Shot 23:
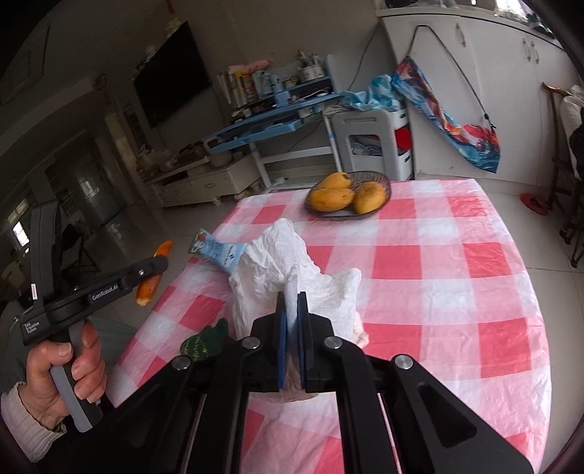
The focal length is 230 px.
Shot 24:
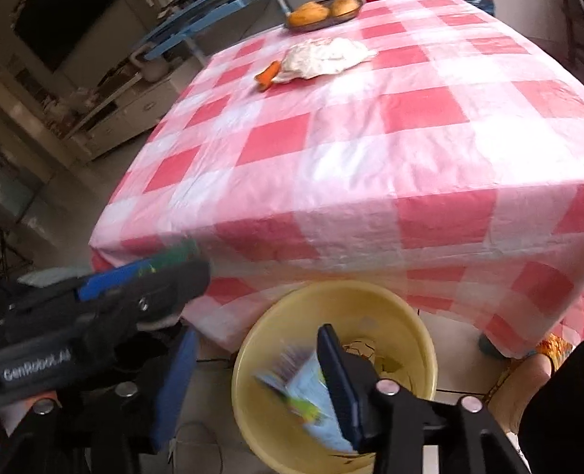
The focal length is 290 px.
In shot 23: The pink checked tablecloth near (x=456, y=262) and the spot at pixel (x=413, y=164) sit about 1.088 m from each other.
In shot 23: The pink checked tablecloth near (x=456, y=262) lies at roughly 0.198 m from the camera.
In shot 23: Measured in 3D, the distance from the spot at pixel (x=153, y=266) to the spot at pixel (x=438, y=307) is 0.282 m.
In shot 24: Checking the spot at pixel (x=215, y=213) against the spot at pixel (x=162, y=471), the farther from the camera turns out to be the spot at pixel (x=162, y=471).
